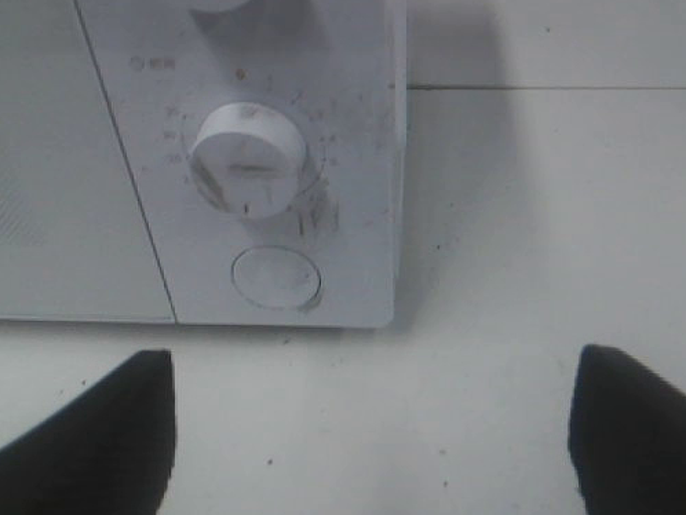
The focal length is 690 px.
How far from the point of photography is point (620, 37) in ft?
1.764

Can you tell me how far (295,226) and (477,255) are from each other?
12.7 cm

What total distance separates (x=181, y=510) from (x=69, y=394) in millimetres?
77

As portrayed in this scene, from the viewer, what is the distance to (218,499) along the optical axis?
0.257 meters

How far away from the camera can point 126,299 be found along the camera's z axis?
0.965 feet

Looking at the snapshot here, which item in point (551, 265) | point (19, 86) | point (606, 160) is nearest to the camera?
point (19, 86)

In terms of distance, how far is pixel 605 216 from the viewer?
369 millimetres

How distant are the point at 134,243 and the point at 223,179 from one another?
0.065m

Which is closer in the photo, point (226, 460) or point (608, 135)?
point (226, 460)

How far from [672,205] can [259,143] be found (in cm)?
26.3

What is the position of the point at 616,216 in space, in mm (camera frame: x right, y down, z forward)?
(149, -22, 369)

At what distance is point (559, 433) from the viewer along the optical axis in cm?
26.9

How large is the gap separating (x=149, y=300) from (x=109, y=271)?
2.0cm

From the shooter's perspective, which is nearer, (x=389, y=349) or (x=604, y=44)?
(x=389, y=349)

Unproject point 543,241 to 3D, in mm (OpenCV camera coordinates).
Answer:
(105, -8, 356)

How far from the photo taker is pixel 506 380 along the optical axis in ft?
0.949

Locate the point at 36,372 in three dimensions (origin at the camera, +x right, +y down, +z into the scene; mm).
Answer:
(-131, 49, 307)

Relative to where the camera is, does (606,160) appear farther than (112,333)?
Yes

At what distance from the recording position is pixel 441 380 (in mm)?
291

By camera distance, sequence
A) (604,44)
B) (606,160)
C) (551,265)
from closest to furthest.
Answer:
(551,265), (606,160), (604,44)

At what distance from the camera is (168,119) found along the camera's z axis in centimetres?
23.1

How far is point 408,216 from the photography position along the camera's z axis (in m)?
0.376
